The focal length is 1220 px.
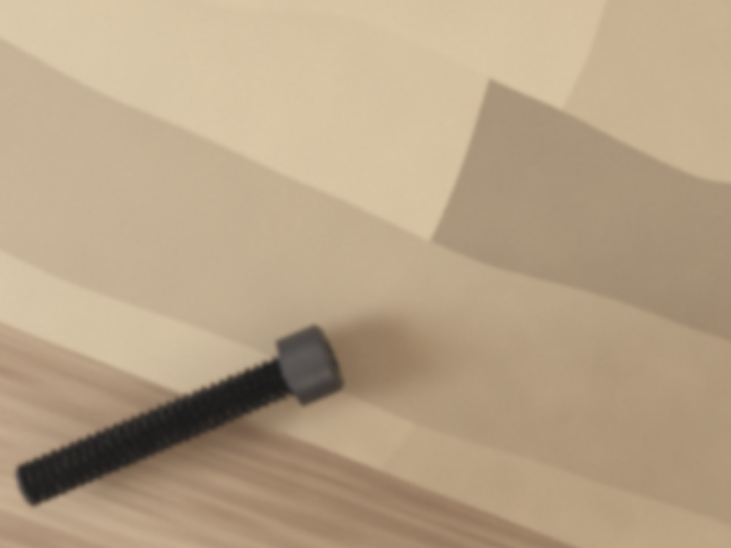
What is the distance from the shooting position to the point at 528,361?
0.531ft

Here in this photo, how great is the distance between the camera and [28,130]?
16.3cm

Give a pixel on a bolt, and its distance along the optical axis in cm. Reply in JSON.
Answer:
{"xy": [188, 417], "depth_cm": 15.6}

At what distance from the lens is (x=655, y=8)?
16.0 cm

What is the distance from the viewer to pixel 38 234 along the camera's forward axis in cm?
16.3

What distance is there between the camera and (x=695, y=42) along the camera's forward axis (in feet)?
0.525

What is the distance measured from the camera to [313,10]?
6.35 inches
